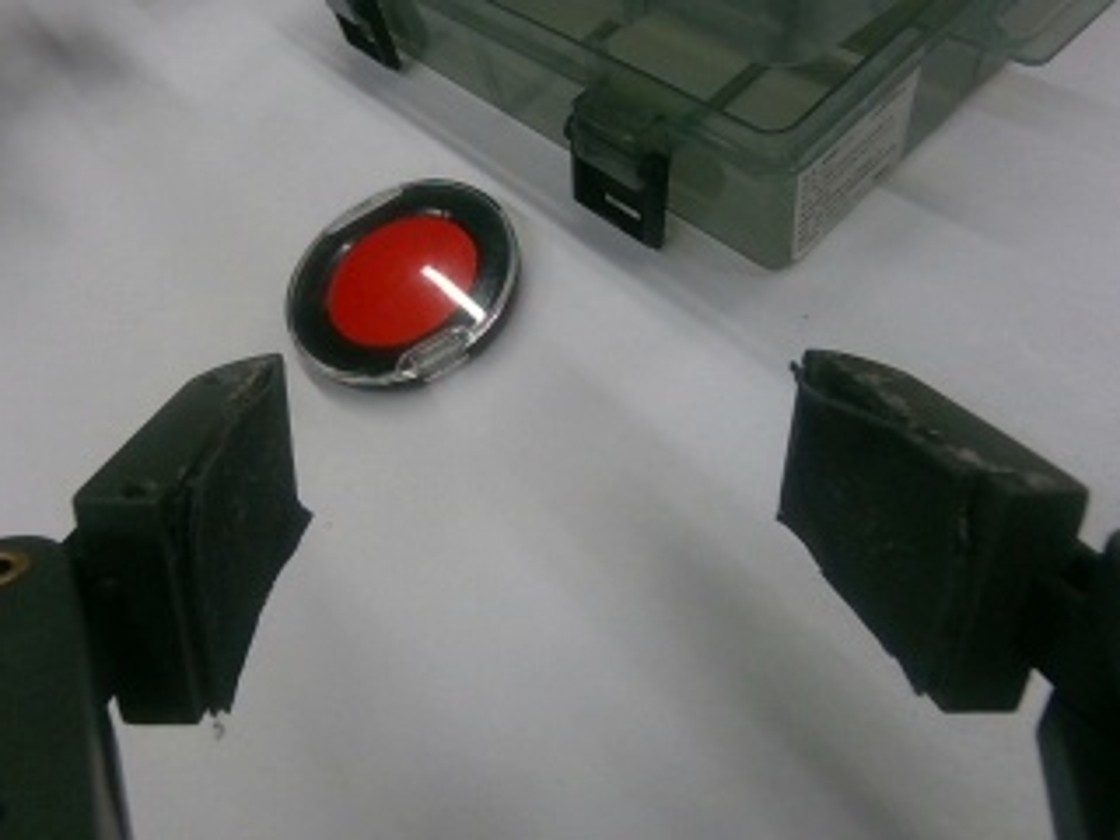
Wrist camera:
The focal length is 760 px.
- Determine the physical width of the red disc located at (407, 271).
[A] 17.9cm
[B] 8.5cm
[C] 4.0cm
- [C]
- The red disc located at (407, 271) — depth?
[A] 19.2cm
[B] 33.7cm
[C] 10.9cm
[D] 6.2cm
- [A]
